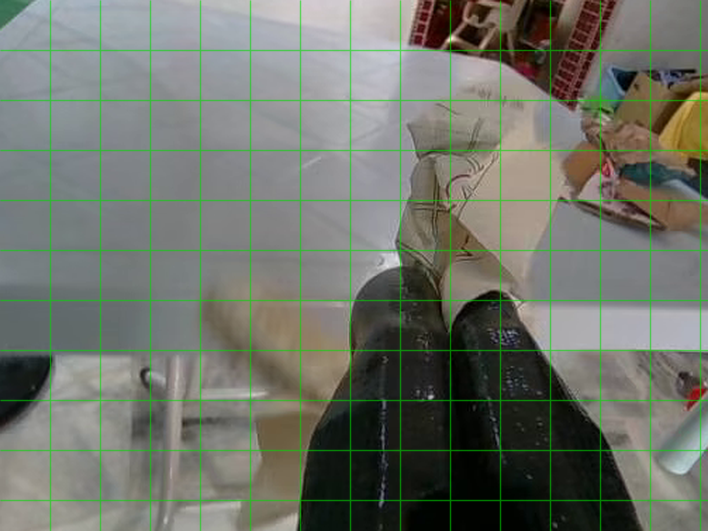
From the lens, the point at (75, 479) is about 1.017 m away.
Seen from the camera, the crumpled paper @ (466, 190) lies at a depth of 0.102 m.
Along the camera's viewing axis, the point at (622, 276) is 0.424 m out.
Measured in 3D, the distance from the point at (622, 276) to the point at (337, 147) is 0.268 m.
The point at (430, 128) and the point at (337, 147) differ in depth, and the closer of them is the point at (430, 128).
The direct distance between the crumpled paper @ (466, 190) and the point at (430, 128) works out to 0.015 m.
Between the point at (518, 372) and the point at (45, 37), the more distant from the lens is the point at (45, 37).
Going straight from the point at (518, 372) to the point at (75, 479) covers 1.125 m.
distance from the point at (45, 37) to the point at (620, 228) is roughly 0.617 m
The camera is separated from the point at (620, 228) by 0.503 m.
